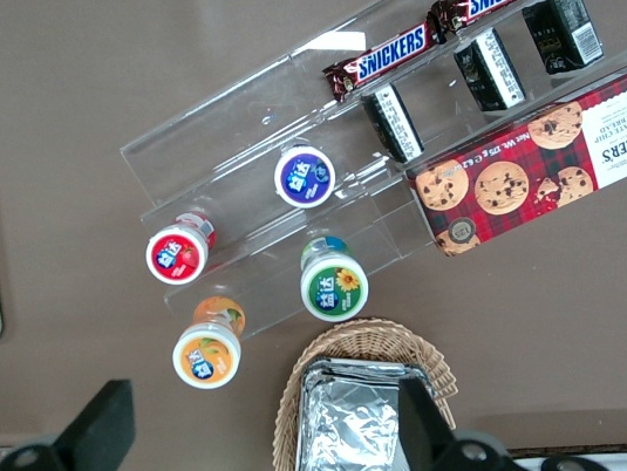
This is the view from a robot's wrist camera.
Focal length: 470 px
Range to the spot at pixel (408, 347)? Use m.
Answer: About 0.613 metres from the camera.
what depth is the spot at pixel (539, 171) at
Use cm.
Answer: About 39.1 centimetres from the camera.
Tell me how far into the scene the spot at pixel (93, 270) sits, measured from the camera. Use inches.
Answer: 23.5 inches.
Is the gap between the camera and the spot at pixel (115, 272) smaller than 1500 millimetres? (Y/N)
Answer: Y
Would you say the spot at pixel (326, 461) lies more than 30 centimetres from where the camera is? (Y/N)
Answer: Y
